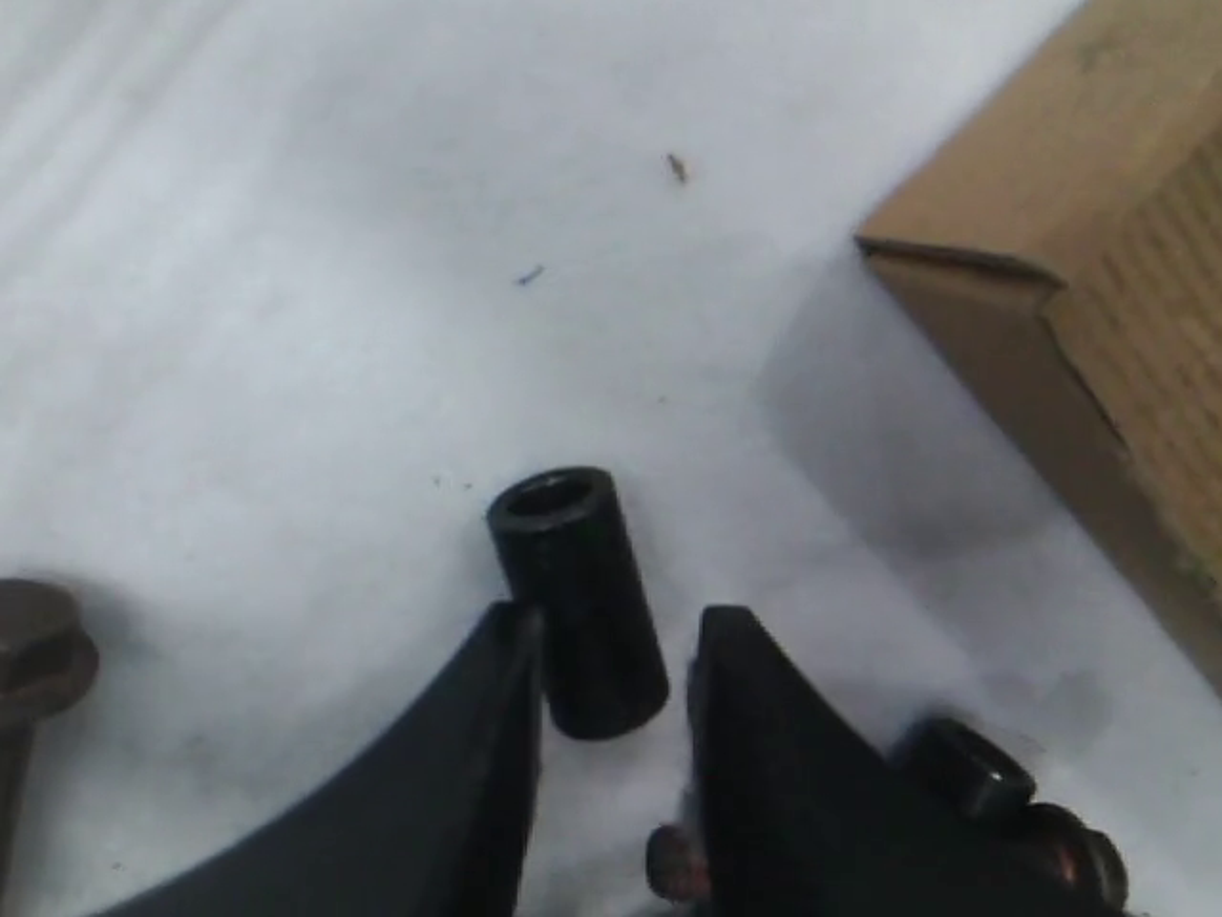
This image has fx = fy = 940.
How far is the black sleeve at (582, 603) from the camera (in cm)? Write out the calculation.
True size ≈ 3.5 cm
Endpoints: (542, 475), (623, 733)
Size in pixels = √((623 − 542)² + (733 − 475)²) = 270 px
Depth = focal length × true size ÷ size in pixels = 940 × 3.5 ÷ 270 = 12.2 cm
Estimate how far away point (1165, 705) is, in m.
0.169
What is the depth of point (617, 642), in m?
0.117
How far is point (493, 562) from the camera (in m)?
0.133
